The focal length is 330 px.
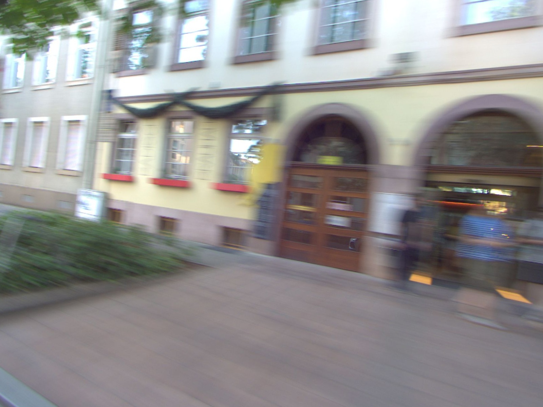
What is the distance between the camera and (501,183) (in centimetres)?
811

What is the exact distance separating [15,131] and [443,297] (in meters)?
17.8

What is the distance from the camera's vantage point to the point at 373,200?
801 centimetres

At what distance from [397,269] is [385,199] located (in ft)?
5.70

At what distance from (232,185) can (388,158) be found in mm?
4012

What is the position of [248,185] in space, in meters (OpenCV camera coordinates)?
(-0.64, -0.48, 9.39)

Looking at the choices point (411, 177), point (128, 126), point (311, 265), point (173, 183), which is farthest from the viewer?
point (128, 126)

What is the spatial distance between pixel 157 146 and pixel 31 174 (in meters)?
7.31

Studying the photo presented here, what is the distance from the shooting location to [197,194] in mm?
9959

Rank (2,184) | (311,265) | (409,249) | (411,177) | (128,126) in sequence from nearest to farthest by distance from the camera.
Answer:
(409,249)
(411,177)
(311,265)
(128,126)
(2,184)

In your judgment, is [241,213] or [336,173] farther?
[241,213]

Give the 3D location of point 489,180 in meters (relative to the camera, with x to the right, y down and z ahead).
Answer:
(5.15, -0.51, 8.19)

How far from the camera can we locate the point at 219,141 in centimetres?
971

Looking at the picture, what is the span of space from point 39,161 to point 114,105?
1044 centimetres

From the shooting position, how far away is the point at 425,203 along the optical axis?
32.9 ft

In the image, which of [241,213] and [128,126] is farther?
[128,126]

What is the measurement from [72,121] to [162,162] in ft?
17.1

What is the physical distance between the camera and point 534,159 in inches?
356

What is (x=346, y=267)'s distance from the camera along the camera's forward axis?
8.14 metres

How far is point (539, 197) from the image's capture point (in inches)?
285

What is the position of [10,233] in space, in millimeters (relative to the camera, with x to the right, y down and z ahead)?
(-3726, 407, 4602)

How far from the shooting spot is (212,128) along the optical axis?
991 centimetres

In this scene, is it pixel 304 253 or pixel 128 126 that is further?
pixel 128 126
